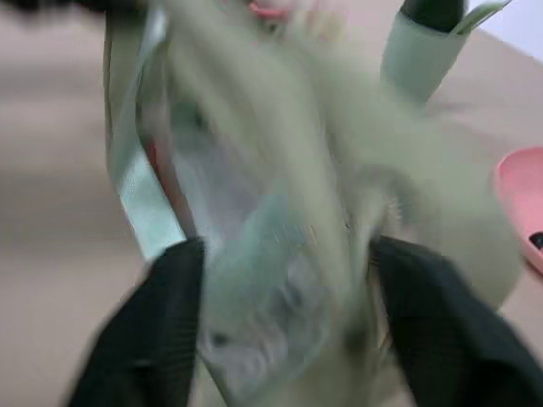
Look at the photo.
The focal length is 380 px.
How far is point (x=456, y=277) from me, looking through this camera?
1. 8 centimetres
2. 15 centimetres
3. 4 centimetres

1

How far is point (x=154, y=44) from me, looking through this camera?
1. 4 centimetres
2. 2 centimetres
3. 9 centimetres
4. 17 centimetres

4

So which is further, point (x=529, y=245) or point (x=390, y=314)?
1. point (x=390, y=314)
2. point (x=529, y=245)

2

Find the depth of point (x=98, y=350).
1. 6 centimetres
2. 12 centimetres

1

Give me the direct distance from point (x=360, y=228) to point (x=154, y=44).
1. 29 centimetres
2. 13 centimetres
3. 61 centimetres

2

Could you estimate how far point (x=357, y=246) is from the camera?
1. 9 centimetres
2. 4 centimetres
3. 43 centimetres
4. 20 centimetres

1

